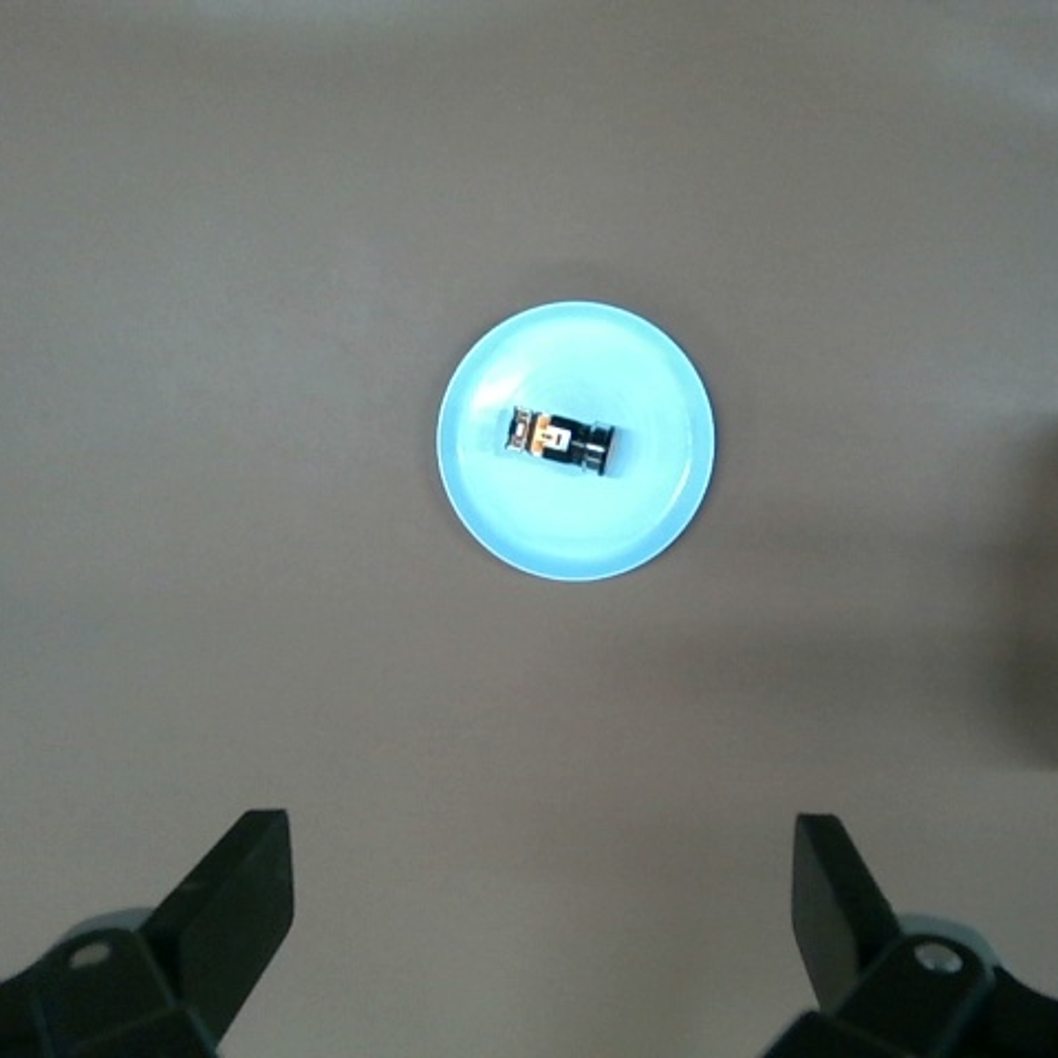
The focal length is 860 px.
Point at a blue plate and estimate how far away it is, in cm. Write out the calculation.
Location: (585, 362)
Opposite edges: (575, 303), (575, 580)
Apparent span = 580 - 303 = 277 px
Real span ~ 18.6 cm
Distance = focal length * real span / apparent span = 860 * 18.6 / 277 = 57.7 cm
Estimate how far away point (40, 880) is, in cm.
62.6
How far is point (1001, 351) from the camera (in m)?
0.583
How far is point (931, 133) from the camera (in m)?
0.567
